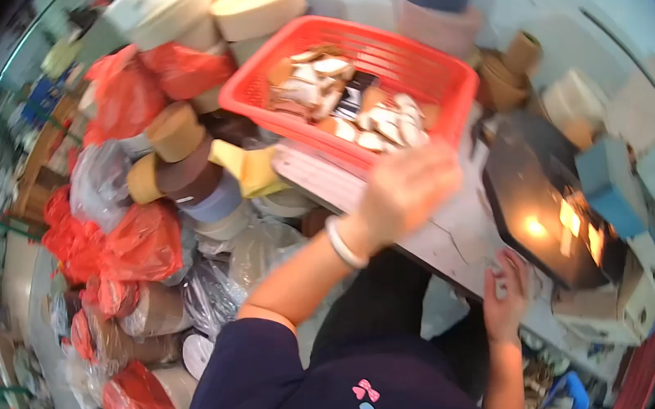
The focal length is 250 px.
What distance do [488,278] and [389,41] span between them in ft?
1.563

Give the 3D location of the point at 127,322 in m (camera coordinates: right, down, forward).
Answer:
(-0.803, 0.442, 0.687)

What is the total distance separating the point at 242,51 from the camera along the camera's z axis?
2.013 feet

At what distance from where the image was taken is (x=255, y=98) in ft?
1.537

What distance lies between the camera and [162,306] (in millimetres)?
843

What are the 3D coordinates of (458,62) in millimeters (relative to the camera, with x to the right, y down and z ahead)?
(243, -275, 378)

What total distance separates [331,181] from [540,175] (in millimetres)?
345

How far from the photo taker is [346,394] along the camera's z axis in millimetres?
194

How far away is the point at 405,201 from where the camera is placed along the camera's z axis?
0.245 metres

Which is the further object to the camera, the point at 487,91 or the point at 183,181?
the point at 183,181

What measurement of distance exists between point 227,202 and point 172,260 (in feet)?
0.985

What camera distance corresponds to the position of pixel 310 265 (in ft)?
1.036

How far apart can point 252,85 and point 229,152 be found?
0.225 m

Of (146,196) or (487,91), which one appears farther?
(146,196)

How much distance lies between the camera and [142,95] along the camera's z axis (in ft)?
1.835

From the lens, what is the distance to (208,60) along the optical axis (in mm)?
544

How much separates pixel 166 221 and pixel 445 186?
85.0 cm

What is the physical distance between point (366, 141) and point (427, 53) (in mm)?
228

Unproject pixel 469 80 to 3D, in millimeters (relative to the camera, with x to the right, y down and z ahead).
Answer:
(251, -230, 366)

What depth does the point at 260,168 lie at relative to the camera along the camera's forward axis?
637mm
